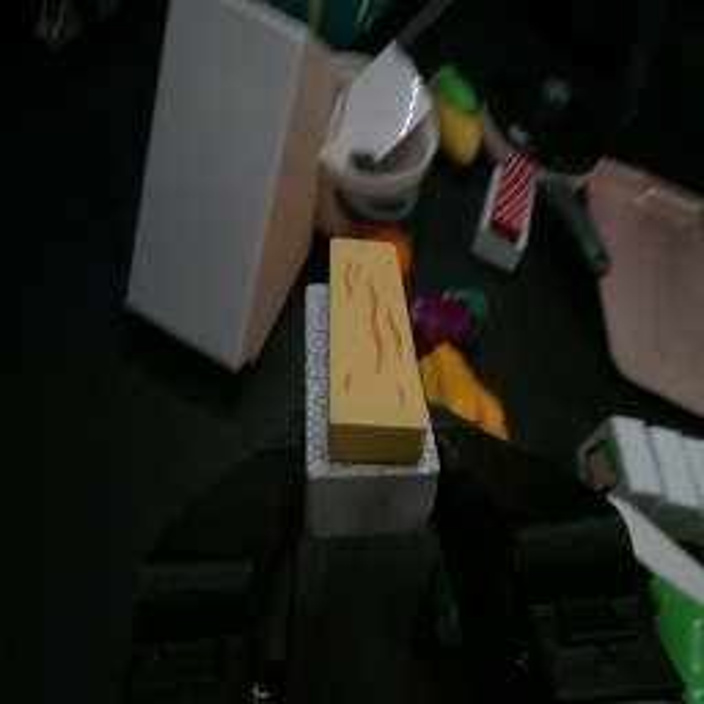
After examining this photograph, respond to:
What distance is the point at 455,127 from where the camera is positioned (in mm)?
346

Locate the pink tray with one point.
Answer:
[655,262]
